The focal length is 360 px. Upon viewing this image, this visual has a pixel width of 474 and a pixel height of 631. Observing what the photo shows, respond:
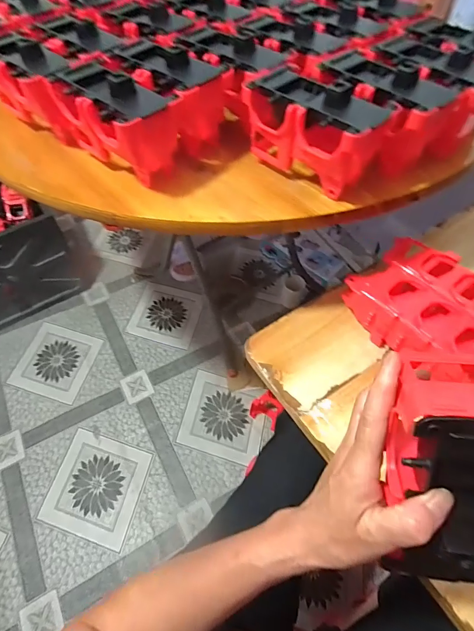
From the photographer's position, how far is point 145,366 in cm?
109.2

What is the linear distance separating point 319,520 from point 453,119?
41.7 cm

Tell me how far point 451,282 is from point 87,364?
98.7 cm

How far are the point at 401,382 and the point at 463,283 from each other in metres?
0.318

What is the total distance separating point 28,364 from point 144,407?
1.311 ft

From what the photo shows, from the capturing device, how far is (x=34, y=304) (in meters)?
1.170

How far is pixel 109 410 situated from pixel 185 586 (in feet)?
2.640

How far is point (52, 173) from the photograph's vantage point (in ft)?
1.510

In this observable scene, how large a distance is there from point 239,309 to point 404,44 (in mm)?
830

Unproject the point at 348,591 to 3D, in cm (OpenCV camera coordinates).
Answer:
(24.5, 60.5, 78.7)

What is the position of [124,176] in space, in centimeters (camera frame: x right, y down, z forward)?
(-13.9, -17.2, 44.3)

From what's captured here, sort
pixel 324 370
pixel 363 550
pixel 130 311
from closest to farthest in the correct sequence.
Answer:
1. pixel 363 550
2. pixel 324 370
3. pixel 130 311

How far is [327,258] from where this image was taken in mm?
1355

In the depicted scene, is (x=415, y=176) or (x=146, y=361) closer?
(x=415, y=176)

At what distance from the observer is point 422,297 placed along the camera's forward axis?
46.7cm

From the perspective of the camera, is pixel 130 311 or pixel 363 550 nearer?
pixel 363 550

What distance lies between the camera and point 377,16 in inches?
19.87

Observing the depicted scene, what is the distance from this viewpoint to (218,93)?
1.346 ft

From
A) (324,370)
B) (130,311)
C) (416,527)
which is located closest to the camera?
(416,527)

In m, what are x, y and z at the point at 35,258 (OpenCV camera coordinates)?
(-0.590, -0.167, 1.051)

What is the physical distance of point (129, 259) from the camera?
4.415ft

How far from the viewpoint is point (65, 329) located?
117.0 cm

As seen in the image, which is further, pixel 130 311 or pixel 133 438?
pixel 130 311
